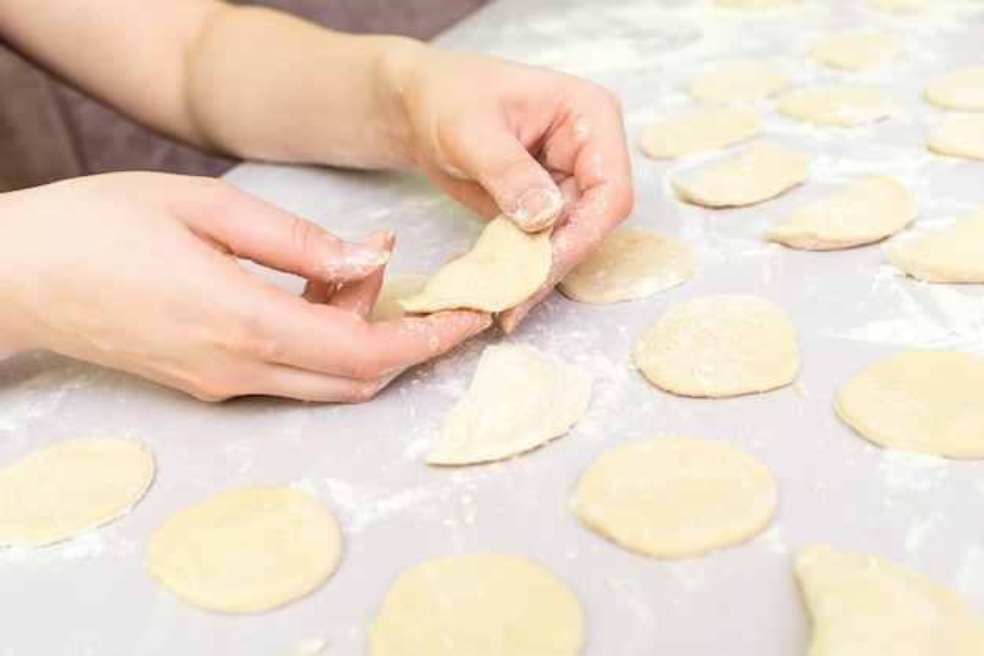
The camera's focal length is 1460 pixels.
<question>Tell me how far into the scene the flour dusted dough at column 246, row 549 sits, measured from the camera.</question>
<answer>0.547 meters.</answer>
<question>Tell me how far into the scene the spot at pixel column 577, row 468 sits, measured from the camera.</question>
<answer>0.574 meters.</answer>
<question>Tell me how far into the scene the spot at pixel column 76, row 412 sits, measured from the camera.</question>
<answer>0.643 meters.</answer>
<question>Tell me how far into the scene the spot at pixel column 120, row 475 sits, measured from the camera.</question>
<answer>0.590 meters.</answer>
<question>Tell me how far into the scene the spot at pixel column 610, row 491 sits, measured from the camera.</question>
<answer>0.552 meters.</answer>
